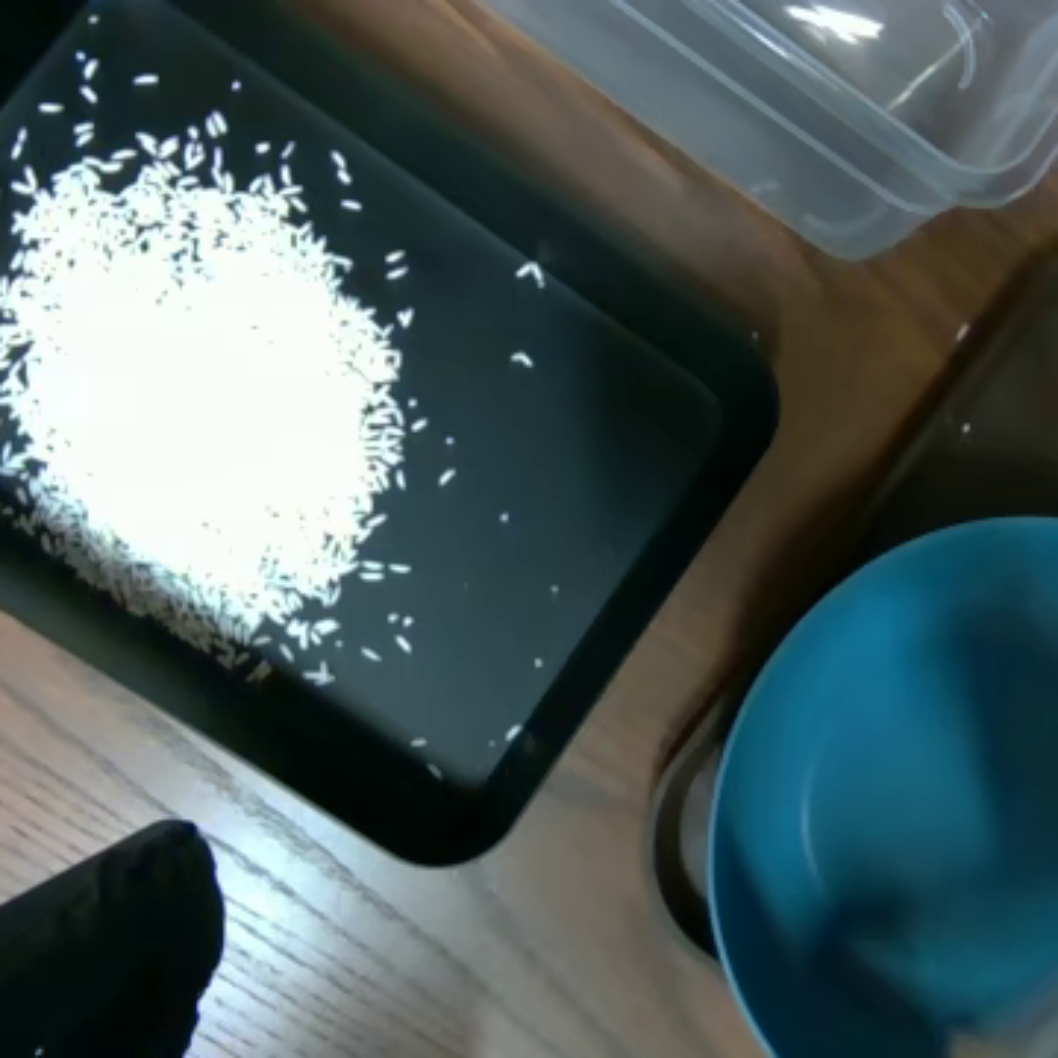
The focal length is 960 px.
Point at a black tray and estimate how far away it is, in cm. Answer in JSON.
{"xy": [609, 442], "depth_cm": 32.6}
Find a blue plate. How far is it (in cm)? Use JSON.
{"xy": [1021, 692], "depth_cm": 34.0}
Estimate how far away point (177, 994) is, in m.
0.09
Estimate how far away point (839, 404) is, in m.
0.34
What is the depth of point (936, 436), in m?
0.34
